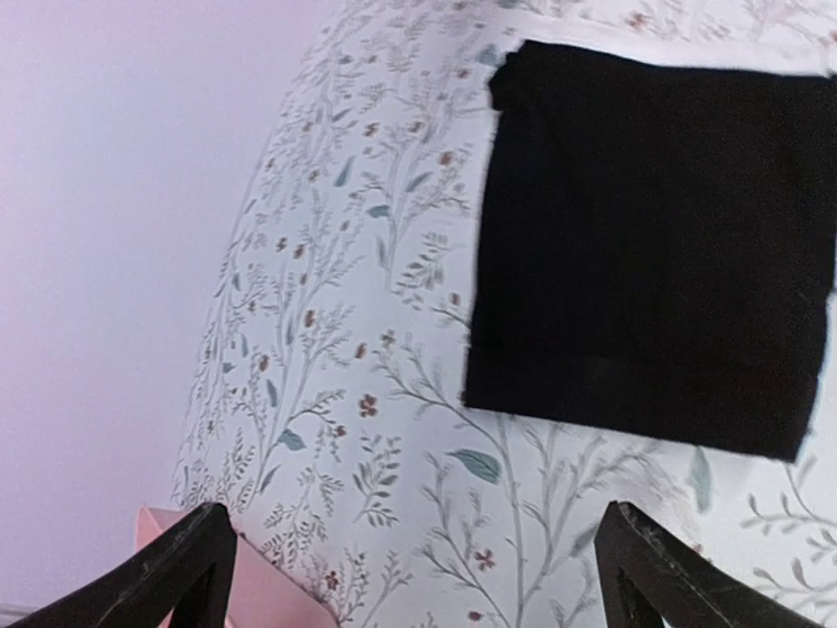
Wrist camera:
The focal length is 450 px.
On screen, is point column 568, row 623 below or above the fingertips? below
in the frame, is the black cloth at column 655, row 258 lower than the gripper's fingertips no
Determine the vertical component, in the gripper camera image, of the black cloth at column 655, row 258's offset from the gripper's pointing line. up by 3.1cm
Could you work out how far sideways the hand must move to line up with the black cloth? right by 10.4cm
